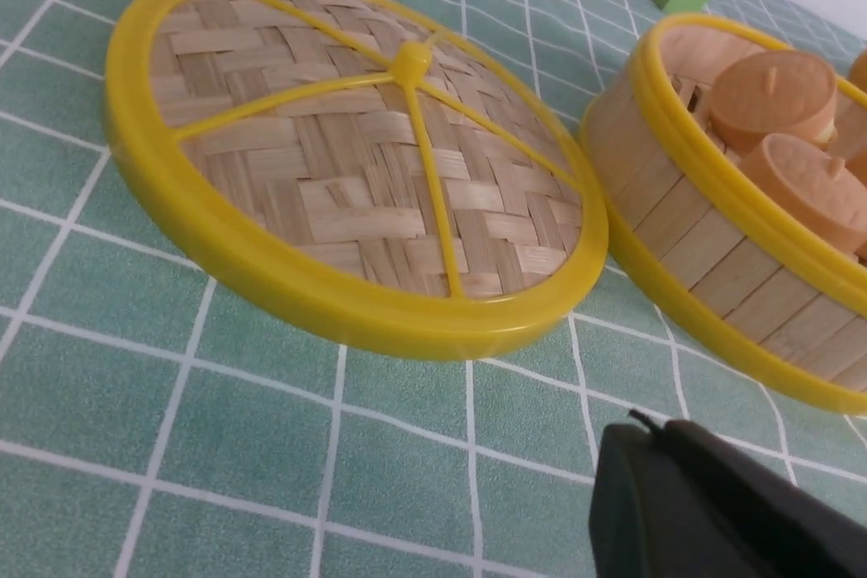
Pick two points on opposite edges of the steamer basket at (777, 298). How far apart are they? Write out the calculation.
Physical size ≈ 18.5 cm
Edge pixels: (650, 30), (807, 401)
Size in the image = √((807 - 650)² + (401 - 30)²) = 403 px
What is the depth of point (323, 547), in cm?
19.8
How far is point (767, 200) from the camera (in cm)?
29.3
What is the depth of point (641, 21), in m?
0.561
